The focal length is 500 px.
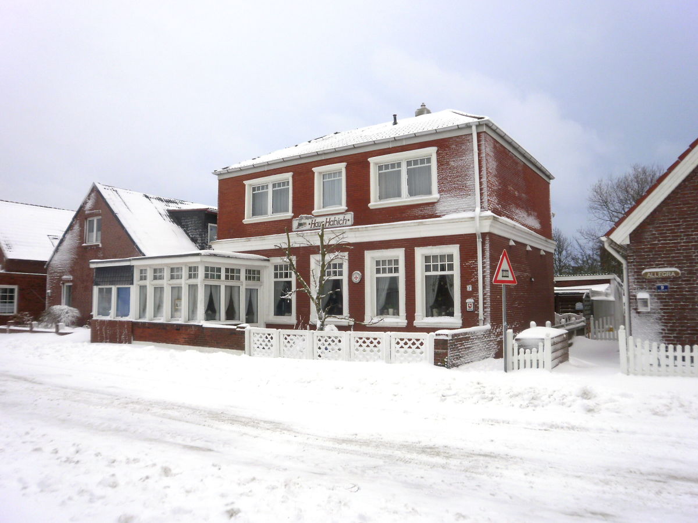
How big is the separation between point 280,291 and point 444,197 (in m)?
7.23

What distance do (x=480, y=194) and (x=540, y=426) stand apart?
8973mm

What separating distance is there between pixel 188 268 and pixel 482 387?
11636 mm

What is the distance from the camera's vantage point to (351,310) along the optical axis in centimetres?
1672

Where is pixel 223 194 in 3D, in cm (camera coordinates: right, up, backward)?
(-528, 279, -2098)

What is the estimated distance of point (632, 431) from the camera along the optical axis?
6.93 metres

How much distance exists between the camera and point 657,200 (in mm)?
11633

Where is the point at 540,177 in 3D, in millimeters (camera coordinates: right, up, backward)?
(7839, 3448, -20547)

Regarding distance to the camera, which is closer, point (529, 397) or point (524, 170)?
point (529, 397)

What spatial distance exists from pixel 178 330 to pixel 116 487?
12.5 meters

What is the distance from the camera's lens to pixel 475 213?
48.0ft

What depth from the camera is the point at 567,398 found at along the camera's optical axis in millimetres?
8461

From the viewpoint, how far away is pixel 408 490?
4906 mm

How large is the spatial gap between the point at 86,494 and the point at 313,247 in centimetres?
1339

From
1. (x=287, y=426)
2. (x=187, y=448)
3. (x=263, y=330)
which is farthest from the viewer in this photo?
(x=263, y=330)

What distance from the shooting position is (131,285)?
1944 cm

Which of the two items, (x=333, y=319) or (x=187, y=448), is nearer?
(x=187, y=448)

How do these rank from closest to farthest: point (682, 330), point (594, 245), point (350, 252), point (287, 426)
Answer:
point (287, 426), point (682, 330), point (350, 252), point (594, 245)

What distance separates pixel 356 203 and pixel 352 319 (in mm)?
3971

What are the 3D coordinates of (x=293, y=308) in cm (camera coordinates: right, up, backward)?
(-202, -171, -1825)

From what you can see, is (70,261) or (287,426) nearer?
(287,426)

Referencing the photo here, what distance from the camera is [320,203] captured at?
18219 mm

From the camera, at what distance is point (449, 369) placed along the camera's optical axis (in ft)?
36.8
